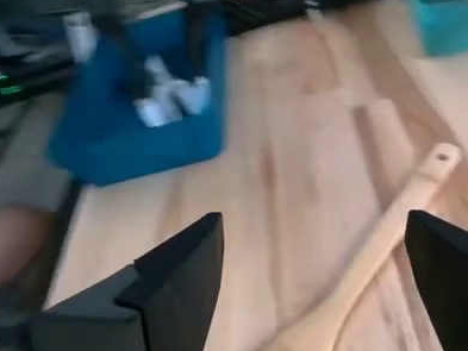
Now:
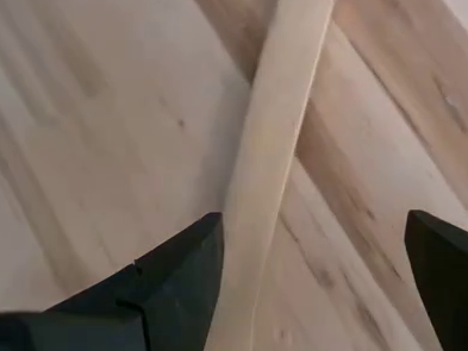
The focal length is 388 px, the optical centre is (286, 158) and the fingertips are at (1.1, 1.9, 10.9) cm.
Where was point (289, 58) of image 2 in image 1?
[402, 210]
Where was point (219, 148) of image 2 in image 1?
[358, 237]
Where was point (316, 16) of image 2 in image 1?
[421, 197]
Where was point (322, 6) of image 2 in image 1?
[426, 194]
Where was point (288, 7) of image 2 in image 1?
[409, 190]
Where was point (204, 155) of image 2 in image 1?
[350, 239]
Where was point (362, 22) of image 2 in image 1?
[447, 208]
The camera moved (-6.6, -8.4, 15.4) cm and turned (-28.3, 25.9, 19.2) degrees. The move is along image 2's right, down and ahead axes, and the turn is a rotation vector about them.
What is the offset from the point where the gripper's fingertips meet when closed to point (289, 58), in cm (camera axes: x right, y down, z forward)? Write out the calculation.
Match in image 1: (402, 210)
Lens distortion: small
Corrected for the turn = (402, 210) rotated by (28.3, -25.9, -19.2) degrees = (201, 0)
Parallax in x = 201 - 289 = -88 px
Pixels from centre = 201 - 286 = -85 px
Depth = (focal length * move right - pixels from centre * move ahead) / parallax = (388 * (-6.6) - (-85) * 15.4) / (-88) = (-2560.8 - (-1309)) / (-88) = -1251.8 / (-88) = 14.2 cm
Right of the camera = (x - centre x) * depth / focal length = (289 - 286) * 14.2 / 388 = 0.1 cm
Down from the camera = (y - centre y) * depth / focal length = (58 - 158) * 14.2 / 388 = -3.7 cm
Offset = (right, down, depth) - fingertips = (0.1, -3.7, 14.2) - (1.1, 1.9, 10.9) = (-1.0, -5.6, 3.3) cm
Between the fingers? no
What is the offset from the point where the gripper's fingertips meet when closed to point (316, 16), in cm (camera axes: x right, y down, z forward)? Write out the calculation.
Match in image 1: (421, 197)
Lens distortion: small
Corrected for the turn = (421, 197) rotated by (28.3, -25.9, -19.2) degrees = (215, -19)
Parallax in x = 215 - 316 = -101 px
Pixels from centre = 215 - 286 = -71 px
Depth = (focal length * move right - pixels from centre * move ahead) / parallax = (388 * (-6.6) - (-71) * 15.4) / (-101) = (-2560.8 - (-1093.4)) / (-101) = -1467.4 / (-101) = 14.5 cm
Right of the camera = (x - centre x) * depth / focal length = (316 - 286) * 14.5 / 388 = 1.1 cm
Down from the camera = (y - centre y) * depth / focal length = (16 - 158) * 14.5 / 388 = -5.3 cm
Offset = (right, down, depth) - fingertips = (1.1, -5.3, 14.5) - (1.1, 1.9, 10.9) = (0.0, -7.2, 3.6) cm
Between the fingers? no
